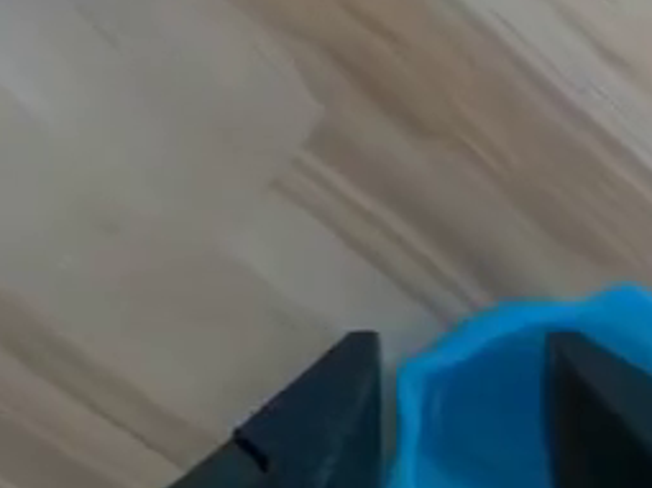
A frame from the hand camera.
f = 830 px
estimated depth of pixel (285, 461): 6.9 centimetres
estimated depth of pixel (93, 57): 18.0 centimetres
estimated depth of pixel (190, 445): 18.7 centimetres
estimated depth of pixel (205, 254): 18.5 centimetres
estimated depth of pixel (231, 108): 18.4 centimetres
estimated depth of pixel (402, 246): 19.0 centimetres
